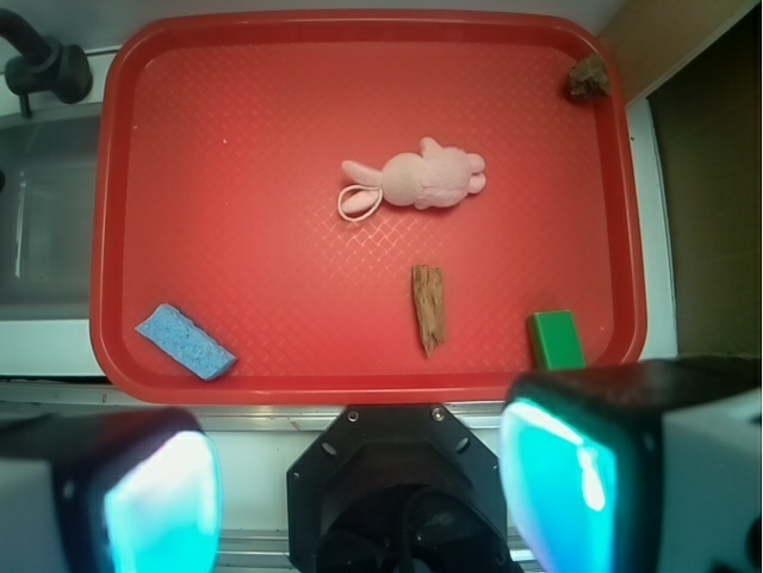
Width across the rock, please. Measure in m. Format: JSON
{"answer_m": 0.030}
How far from the camera would you say the rock is (m)? Format: JSON
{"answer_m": 0.289}
